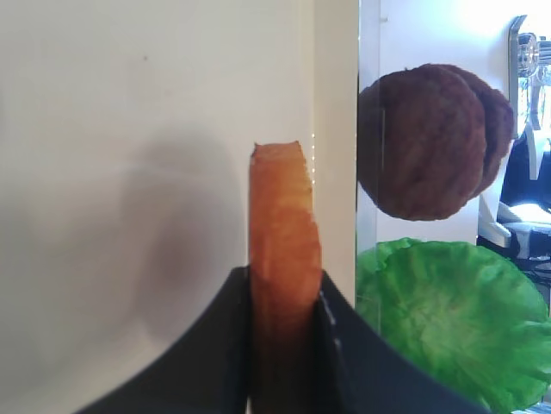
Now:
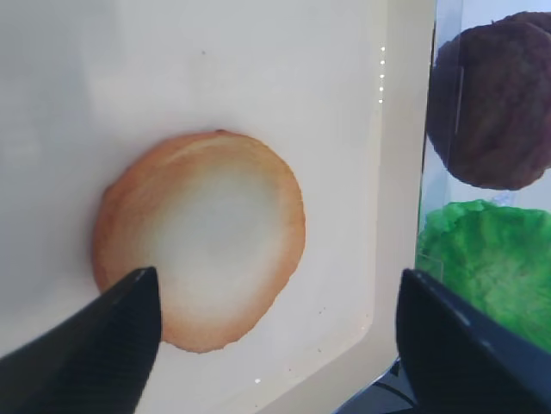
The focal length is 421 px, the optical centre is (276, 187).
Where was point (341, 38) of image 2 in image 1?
[277, 72]
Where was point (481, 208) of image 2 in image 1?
[408, 245]
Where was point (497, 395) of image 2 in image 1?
on the gripper
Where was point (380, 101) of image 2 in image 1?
[313, 138]
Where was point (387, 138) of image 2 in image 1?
[321, 175]
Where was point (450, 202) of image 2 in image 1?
[378, 242]
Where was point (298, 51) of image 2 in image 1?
[238, 77]
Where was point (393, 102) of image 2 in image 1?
[325, 139]
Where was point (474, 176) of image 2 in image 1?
[404, 209]
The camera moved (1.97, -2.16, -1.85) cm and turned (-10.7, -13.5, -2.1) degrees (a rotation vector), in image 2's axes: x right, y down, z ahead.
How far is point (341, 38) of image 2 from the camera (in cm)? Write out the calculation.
Same point in image 1: (277, 72)
Lens distortion: small
Corrected for the turn = (277, 72) rotated by (10.7, 13.5, 2.1) degrees = (389, -22)
Shift in y = -22 - 38 = -60 px
Pixels from centre = -22 - 187 = -209 px
Depth = (focal length * move down - pixels from centre * move ahead) / shift = (421 * (-2.16) - (-209) * (-1.85)) / (-60) = (-909.36 - 386.65) / (-60) = -1296.01 / (-60) = 21.6 cm
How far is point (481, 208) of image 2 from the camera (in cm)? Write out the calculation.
Same point in image 1: (408, 245)
Lens distortion: small
Corrected for the turn = (408, 245) rotated by (10.7, 13.5, 2.1) degrees = (525, 175)
Shift in x = 525 - 481 = 44 px
Pixels from centre = 525 - 276 = 249 px
Depth = (focal length * move right - pixels from centre * move ahead) / shift = (421 * 1.97 - 249 * (-1.85)) / 44 = (829.37 - (-460.65)) / 44 = 1290.02 / 44 = 29.3 cm
